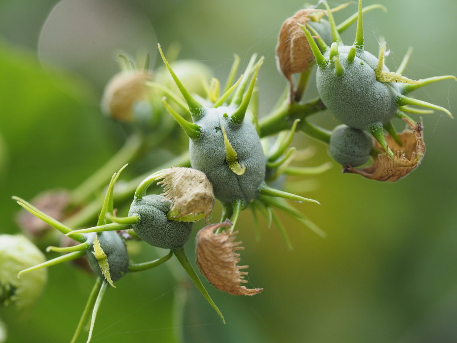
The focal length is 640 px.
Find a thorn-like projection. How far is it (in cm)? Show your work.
Location: (195, 278)
Edges: (176, 249), (225, 323)
Size in the image = √((225 − 176)² + (323 − 249)²) = 89 px
Actual size ≈ 1.1 cm
Distance = focal length × actual size ÷ size in the image = 640 × 1.1 ÷ 89 = 7.9 cm
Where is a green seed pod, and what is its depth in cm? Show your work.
Location: (217, 155)
Edges: (209, 108), (247, 202)
Size in the image = √((247 − 209)² + (202 − 108)²) = 101 px
Actual size ≈ 1.2 cm
Distance = focal length × actual size ÷ size in the image = 640 × 1.2 ÷ 101 = 7.6 cm
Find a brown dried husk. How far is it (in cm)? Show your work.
Location: (294, 45)
Edges: (290, 89), (300, 10)
Size in the image = √((300 − 290)² + (89 − 10)²) = 80 px
Actual size ≈ 1.1 cm
Distance = focal length × actual size ÷ size in the image = 640 × 1.1 ÷ 80 = 8.8 cm
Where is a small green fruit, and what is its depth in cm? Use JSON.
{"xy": [158, 223], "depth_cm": 7.6}
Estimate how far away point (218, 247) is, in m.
0.073
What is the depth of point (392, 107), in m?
0.080
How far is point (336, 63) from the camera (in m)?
0.076
